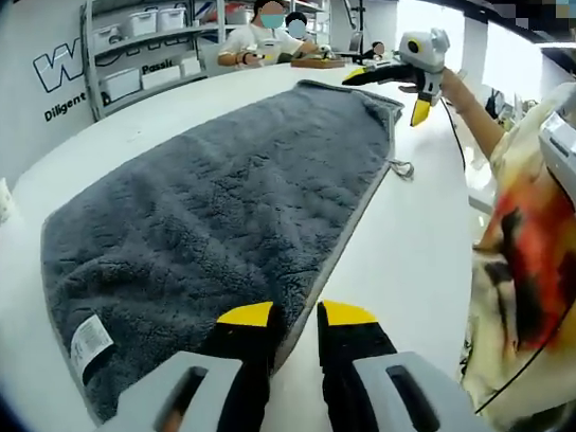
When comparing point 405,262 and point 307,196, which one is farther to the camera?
point 307,196

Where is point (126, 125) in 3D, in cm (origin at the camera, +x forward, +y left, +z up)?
(48.3, 46.8, 25.1)

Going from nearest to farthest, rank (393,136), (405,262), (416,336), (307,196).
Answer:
(416,336)
(405,262)
(307,196)
(393,136)

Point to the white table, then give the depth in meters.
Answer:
(417,247), 0.157 meters

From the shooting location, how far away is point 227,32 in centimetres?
217.8

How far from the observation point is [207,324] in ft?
0.370

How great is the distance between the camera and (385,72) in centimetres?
31.5

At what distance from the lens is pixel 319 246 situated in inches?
6.25

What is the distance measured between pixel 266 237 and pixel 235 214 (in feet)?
0.130

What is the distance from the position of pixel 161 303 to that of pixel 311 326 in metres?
0.095

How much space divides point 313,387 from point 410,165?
0.252 meters

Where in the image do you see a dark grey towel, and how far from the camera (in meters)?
(227, 194), 0.207 meters

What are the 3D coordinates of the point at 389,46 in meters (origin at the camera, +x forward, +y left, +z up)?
(4.127, -2.602, 4.366)

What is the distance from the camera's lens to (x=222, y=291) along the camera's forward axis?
0.130m

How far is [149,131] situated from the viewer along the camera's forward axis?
394 mm

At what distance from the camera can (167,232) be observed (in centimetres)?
16.8

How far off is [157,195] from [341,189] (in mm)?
191

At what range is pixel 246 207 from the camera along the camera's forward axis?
0.193m

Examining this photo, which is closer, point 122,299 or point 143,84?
point 122,299
